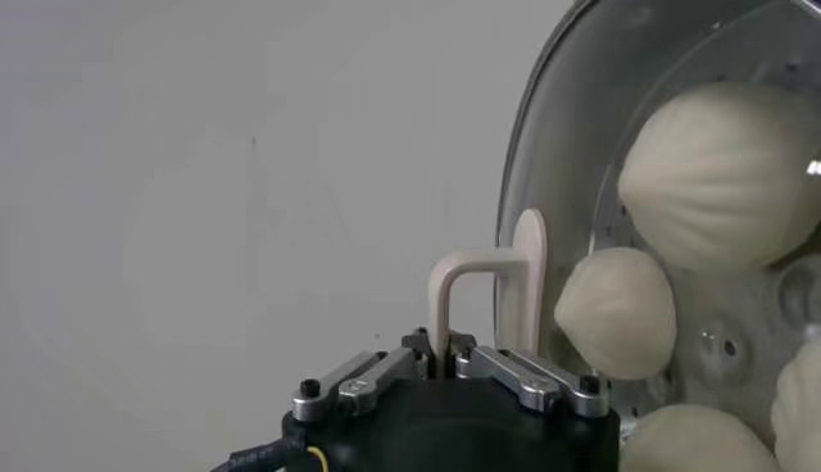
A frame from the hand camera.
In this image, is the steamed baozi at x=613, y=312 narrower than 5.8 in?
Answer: Yes.
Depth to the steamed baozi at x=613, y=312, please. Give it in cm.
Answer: 22.8 cm.
